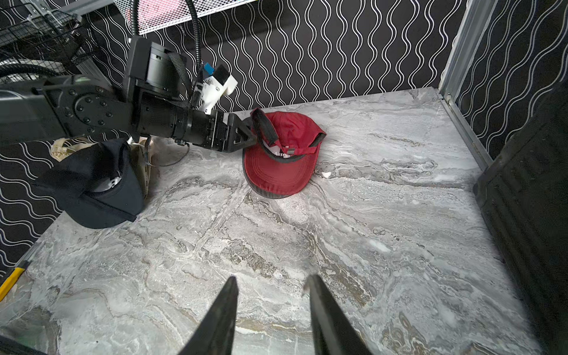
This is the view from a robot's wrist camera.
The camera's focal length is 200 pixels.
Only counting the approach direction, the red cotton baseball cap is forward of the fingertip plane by 37.9 centimeters.
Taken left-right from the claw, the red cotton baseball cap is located 0.5 centimeters right.
